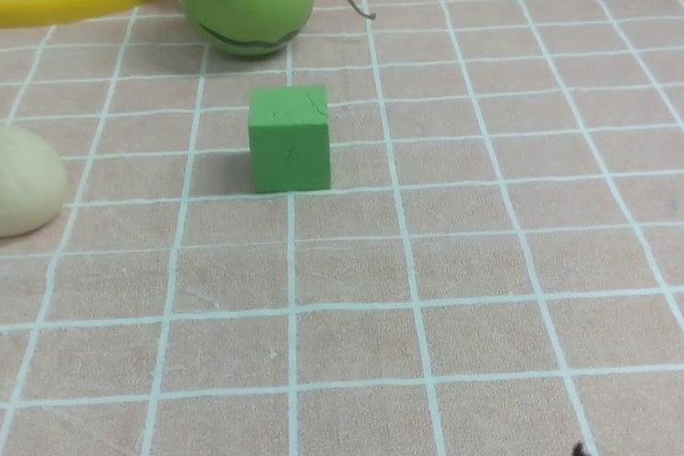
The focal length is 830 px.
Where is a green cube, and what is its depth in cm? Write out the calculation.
Position in the image: (288, 108)
Endpoints: (287, 86), (291, 190)
Apparent size = √((291 - 287)² + (190 - 86)²) = 104 px
True size ≈ 4.7 cm
Distance = focal length · true size / apparent size = 830 · 4.7 / 104 = 37.5 cm
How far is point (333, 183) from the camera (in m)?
0.388
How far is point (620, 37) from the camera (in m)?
0.485
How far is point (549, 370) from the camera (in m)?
0.300
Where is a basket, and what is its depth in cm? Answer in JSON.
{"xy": [17, 1], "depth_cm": 50.9}
